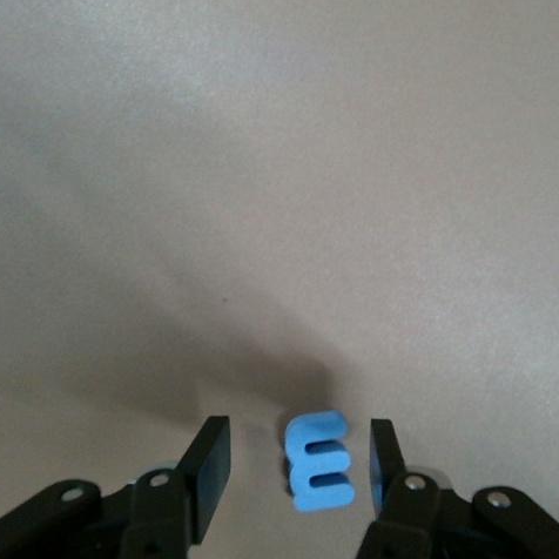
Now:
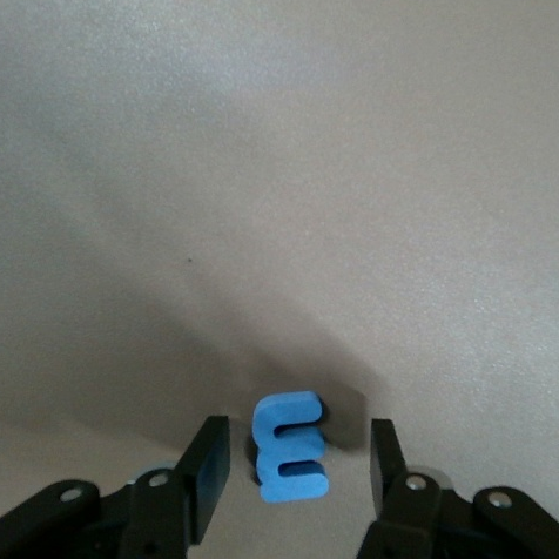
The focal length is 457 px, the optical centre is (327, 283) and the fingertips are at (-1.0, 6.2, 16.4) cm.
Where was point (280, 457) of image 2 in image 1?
[311, 470]
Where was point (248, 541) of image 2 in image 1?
[283, 548]
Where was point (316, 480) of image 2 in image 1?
[343, 490]
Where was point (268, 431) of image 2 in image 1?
[300, 447]
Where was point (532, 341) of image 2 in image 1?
[530, 358]
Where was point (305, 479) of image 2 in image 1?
[333, 489]
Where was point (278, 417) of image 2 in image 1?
[309, 435]
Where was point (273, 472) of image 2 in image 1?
[304, 484]
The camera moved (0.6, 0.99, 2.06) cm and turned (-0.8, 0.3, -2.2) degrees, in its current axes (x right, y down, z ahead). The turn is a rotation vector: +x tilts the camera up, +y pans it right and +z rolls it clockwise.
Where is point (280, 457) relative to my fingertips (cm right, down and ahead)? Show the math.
Match in image 1: (311, 470)
Lens distortion: small
Without the rotation = (311, 470) rotated by (0.8, -0.3, 2.2) degrees = (302, 462)
Parallax in x = 302 - 280 = 22 px
Pixels from centre = 302 - 327 = -25 px
Depth = (focal length * move right - pixels from centre * move ahead) / parallax = (457 * 0.6 - (-25) * 2.06) / 22 = (274.2 - (-51.5)) / 22 = 325.7 / 22 = 14.8 cm
Right of the camera = (x - centre x) * depth / focal length = (280 - 327) * 14.8 / 457 = -1.5 cm
Down from the camera = (y - centre y) * depth / focal length = (457 - 283) * 14.8 / 457 = 5.6 cm
From the fingertips = (right, down, depth) - fingertips = (-1.5, 5.6, 14.8) - (-1.0, 6.2, 16.4) = (-0.5, -0.6, -1.6) cm
Between the fingers? yes
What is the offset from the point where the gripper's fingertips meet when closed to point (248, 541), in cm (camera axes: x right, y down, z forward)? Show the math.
Match in image 1: (283, 548)
Lens distortion: small
Without the rotation = (283, 548) rotated by (0.8, -0.3, 2.2) degrees = (271, 538)
Parallax in x = 271 - 248 = 23 px
Pixels from centre = 271 - 327 = -56 px
Depth = (focal length * move right - pixels from centre * move ahead) / parallax = (457 * 0.6 - (-56) * 2.06) / 23 = (274.2 - (-115.36)) / 23 = 389.56 / 23 = 16.9 cm
Right of the camera ~ -3.0 cm
Down from the camera ~ 9.7 cm
From the fingertips = (right, down, depth) - fingertips = (-3.0, 9.7, 16.9) - (-1.0, 6.2, 16.4) = (-2.0, 3.5, 0.5) cm
Between the fingers? no
